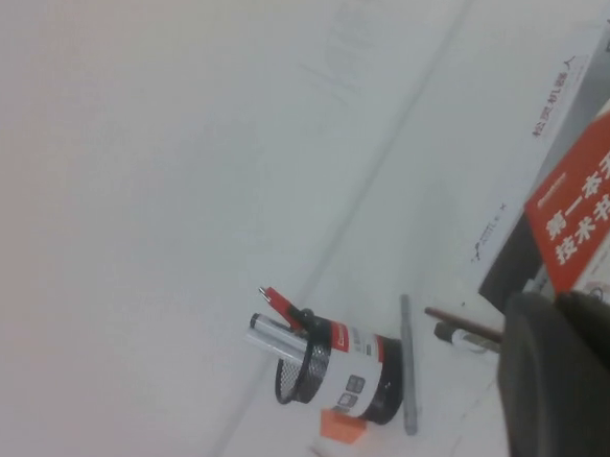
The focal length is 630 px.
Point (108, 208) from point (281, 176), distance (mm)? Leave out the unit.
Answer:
245
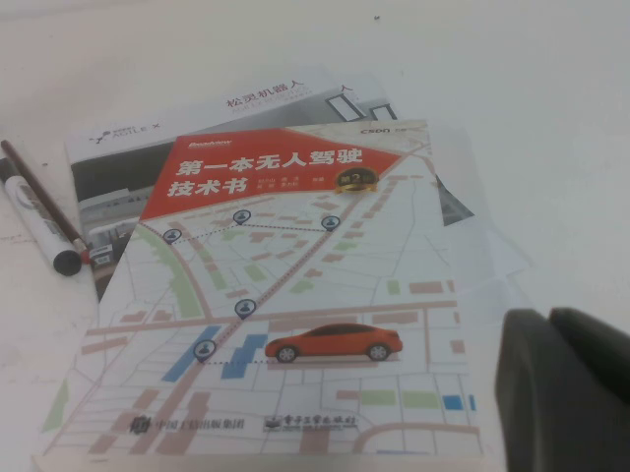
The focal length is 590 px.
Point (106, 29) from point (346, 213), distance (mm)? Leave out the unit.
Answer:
468
